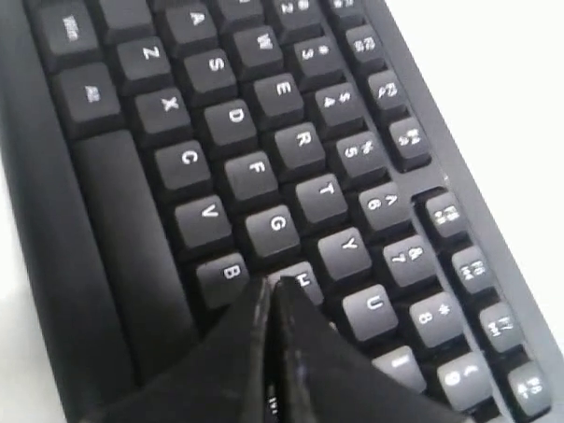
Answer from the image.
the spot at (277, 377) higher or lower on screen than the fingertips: Lower
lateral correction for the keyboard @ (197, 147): Left
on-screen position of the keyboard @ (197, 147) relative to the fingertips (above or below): Above
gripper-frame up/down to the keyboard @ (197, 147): Up: 4.0 cm
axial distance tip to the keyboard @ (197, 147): 4.1 cm
